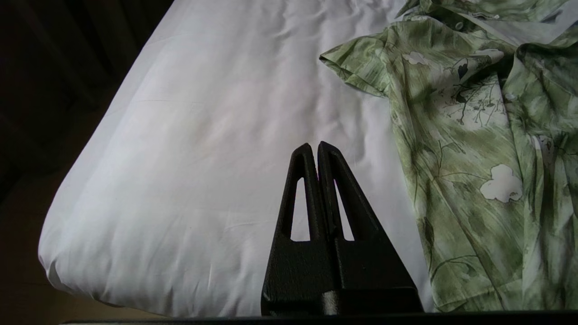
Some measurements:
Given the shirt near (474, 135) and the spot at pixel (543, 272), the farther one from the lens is the shirt near (474, 135).
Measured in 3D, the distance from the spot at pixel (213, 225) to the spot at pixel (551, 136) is 39.3 centimetres.
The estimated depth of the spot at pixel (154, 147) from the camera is 31.3 centimetres.
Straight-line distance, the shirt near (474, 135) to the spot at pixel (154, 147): 37.9 centimetres.
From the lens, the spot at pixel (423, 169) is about 32.1 centimetres away.
